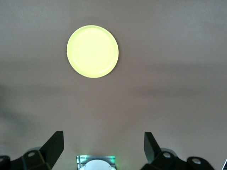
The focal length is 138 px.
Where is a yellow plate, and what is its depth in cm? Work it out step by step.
Pixel: (93, 51)
Opposite edges: (80, 27), (104, 75)
Span in pixels = sqrt((104 - 80)**2 + (75 - 27)**2) = 54 px
True span ~ 18.7 cm
Distance from the camera = focal length * true span / span in pixels = 138 * 18.7 / 54 = 47.8 cm
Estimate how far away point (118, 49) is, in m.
0.502
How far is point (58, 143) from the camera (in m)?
0.136
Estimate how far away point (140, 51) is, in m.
0.506
